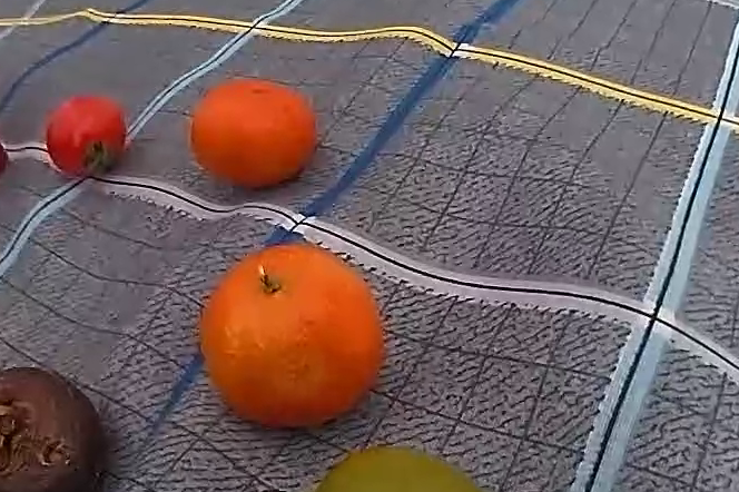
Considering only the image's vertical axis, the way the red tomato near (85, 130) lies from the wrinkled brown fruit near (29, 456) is up.
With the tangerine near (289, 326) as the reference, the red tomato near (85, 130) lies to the left in the picture.
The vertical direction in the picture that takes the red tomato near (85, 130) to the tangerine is down.
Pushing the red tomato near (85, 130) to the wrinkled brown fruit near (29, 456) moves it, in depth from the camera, closer
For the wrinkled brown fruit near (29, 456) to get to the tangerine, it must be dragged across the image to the right.
